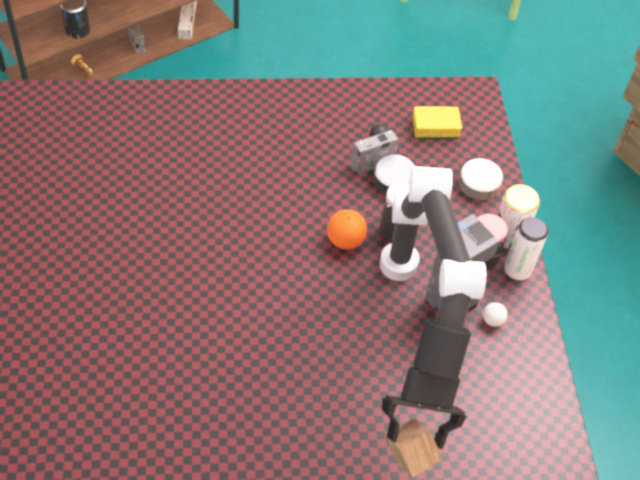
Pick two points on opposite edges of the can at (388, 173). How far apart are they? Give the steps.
Real size ≈ 8.8 cm
Endpoints: (373, 180), (412, 162)
Size in the image = √((412 - 373)² + (180 - 162)²) = 43 px
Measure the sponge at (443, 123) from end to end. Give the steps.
Real size ≈ 9.8 cm
Endpoints: (413, 123), (460, 123)
Size in the image = 460 - 413 = 47 px
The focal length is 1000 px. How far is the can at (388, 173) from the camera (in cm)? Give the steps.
Distance = focal length · real size / size in the image = 1000 · 8.8 / 43 = 204.7 cm
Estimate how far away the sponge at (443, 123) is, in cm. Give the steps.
Distance = focal length · real size / size in the image = 1000 · 9.8 / 47 = 208.5 cm
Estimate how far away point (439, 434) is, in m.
1.485
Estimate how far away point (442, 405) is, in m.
1.462
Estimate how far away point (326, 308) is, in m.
1.815
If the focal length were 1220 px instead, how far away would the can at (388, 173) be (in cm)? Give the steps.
Distance = focal length · real size / size in the image = 1220 · 8.8 / 43 = 249.7 cm
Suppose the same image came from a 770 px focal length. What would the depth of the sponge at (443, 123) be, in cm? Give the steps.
Distance = focal length · real size / size in the image = 770 · 9.8 / 47 = 160.6 cm
